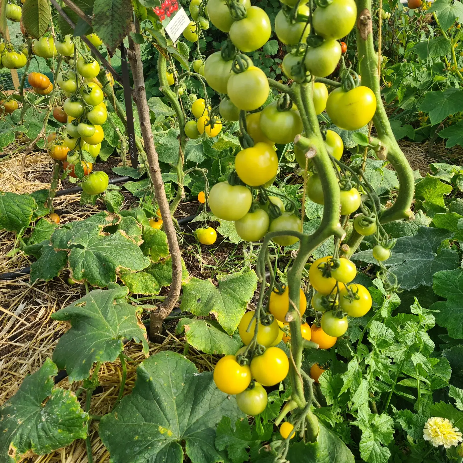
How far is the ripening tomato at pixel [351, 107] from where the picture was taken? I'd estimate 613 millimetres.
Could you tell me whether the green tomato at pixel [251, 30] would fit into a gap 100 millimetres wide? yes
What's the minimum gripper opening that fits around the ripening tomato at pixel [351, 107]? 53 millimetres
